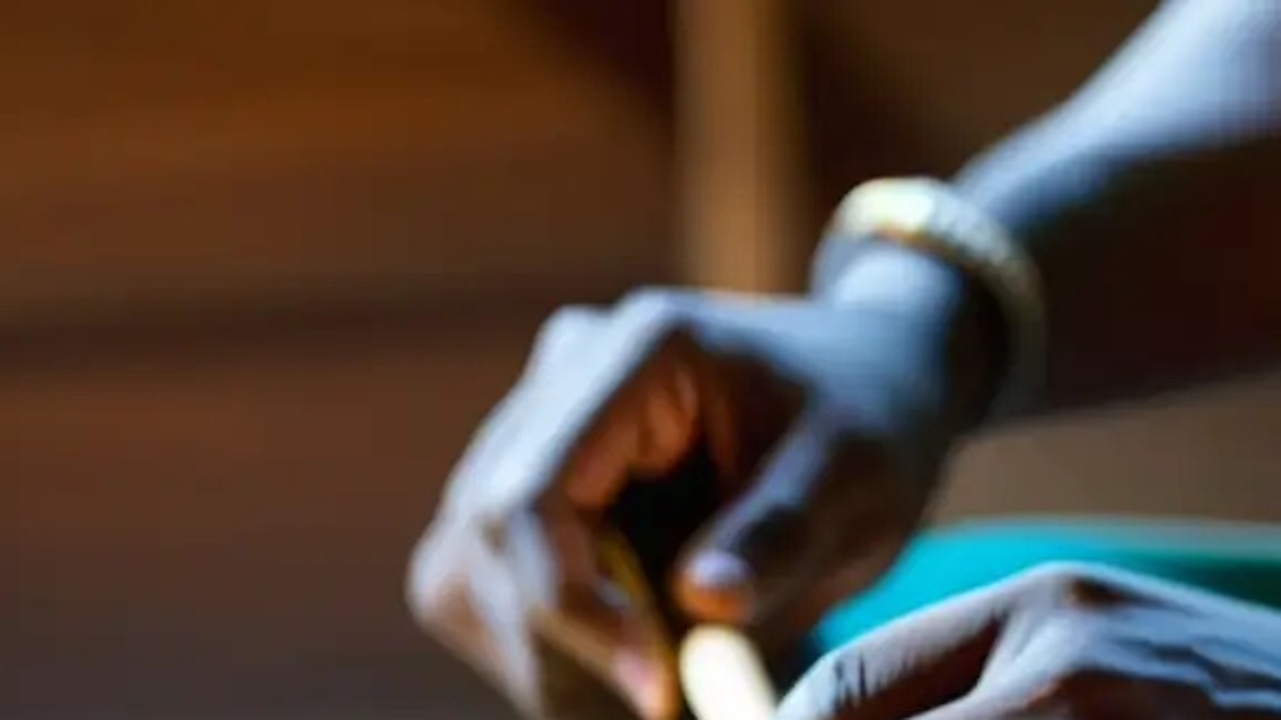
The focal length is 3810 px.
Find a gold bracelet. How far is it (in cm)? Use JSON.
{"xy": [958, 249], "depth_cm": 97.6}
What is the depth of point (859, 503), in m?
0.901
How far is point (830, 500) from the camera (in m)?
0.894
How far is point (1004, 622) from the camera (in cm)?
74.8
